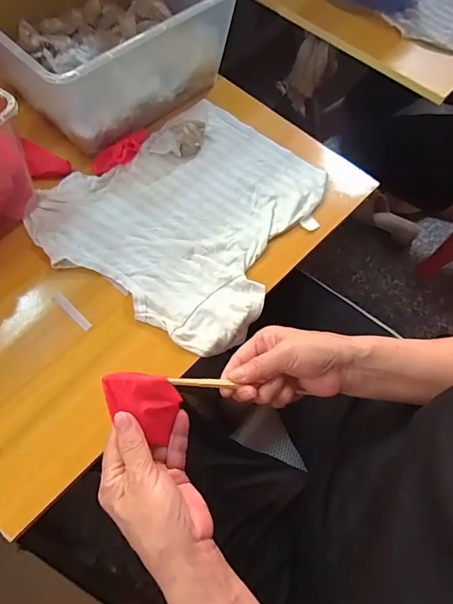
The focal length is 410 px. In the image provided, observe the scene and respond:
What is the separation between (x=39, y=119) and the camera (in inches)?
23.16

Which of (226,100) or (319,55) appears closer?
(226,100)

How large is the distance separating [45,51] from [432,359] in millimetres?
645

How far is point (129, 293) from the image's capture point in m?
0.472

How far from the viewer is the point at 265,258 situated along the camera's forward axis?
50.6cm

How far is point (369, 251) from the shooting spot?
1.122 metres

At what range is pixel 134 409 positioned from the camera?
342 millimetres

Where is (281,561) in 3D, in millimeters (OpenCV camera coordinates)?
(51, 244, 386)

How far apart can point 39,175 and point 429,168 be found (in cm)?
71.3

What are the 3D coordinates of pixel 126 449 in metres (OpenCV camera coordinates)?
(-0.080, 0.116, 0.321)

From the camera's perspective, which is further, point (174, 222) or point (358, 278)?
point (358, 278)

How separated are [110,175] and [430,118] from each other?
0.689 metres

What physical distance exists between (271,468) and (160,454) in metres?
0.184

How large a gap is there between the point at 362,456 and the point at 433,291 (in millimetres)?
794

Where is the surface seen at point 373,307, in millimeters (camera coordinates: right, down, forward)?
(374, 12, 1060)

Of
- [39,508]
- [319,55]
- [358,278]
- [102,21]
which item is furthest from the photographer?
[358,278]

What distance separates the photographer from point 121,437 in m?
0.327

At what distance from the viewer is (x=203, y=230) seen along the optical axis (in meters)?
0.520

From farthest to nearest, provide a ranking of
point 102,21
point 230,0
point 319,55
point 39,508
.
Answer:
point 319,55
point 102,21
point 230,0
point 39,508

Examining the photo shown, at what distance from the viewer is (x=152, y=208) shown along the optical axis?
20.91 inches

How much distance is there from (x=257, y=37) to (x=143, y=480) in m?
1.133

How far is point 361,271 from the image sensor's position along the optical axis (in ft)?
3.579

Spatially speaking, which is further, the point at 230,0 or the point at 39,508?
the point at 230,0
